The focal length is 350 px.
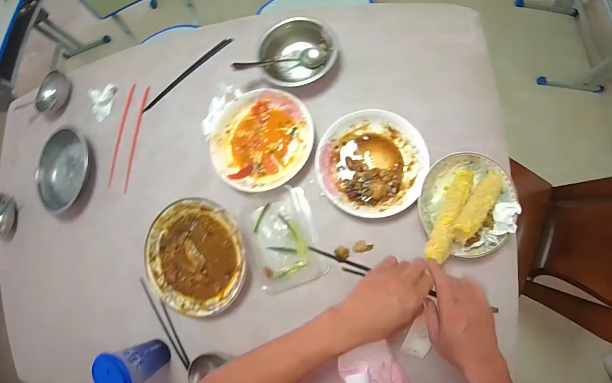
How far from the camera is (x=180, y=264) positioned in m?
0.641

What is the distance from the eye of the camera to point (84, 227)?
0.700 m

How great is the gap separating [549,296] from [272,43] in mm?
885

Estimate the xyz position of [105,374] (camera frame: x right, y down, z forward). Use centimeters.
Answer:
(-35.8, 28.8, 46.4)

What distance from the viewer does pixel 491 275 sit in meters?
0.551

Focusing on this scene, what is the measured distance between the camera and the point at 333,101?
0.640 meters

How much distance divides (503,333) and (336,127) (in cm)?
48.9

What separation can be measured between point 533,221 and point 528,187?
0.367 ft

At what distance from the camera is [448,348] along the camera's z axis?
1.185 ft

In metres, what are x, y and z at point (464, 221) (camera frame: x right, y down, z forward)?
(0.241, 0.042, 0.496)

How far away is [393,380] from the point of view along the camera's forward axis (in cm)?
51.8

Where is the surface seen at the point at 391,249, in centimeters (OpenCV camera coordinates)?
(15.1, 10.1, 59.7)

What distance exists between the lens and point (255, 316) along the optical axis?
0.621 metres

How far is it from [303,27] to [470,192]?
1.454 ft

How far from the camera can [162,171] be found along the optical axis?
2.299 ft

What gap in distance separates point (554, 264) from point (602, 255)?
6.08 inches

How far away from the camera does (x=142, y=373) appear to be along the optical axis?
20.20 inches
